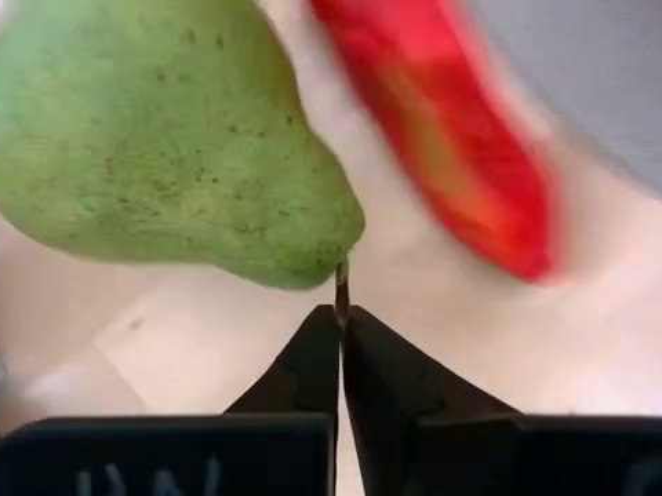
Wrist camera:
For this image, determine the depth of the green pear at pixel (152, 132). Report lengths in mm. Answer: ~106 millimetres
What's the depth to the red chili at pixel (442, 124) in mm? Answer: ~146 millimetres
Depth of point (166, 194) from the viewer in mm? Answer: ~110 millimetres
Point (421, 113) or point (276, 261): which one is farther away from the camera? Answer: point (421, 113)
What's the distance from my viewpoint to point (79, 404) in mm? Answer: ~175 millimetres
